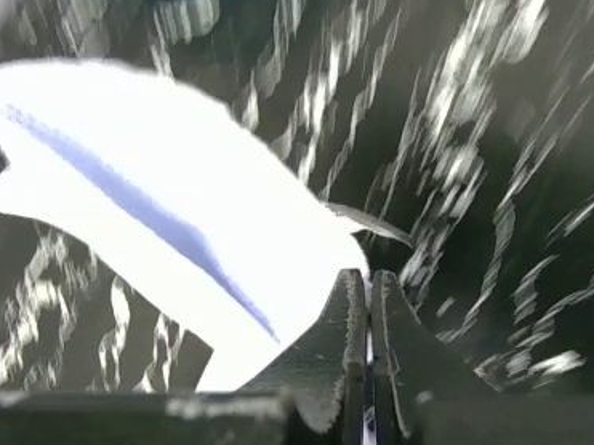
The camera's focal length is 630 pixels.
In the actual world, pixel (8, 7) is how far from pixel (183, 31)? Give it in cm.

It's about 23.0 cm.

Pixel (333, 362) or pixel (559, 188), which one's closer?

Pixel (333, 362) is closest.

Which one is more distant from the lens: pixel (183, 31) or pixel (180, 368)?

Pixel (183, 31) sits farther back.

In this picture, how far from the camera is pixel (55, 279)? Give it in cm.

Somewhere near 56.9 cm.

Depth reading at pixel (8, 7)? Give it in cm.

Approximately 68.7 cm.

